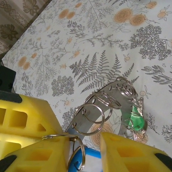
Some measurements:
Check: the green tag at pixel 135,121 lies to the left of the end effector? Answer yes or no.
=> No.
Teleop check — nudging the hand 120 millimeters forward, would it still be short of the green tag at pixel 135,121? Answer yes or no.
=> No.
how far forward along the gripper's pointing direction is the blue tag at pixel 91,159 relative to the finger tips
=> The blue tag at pixel 91,159 is 7.5 centimeters ahead.
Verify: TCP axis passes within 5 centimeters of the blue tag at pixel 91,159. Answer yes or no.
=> No.
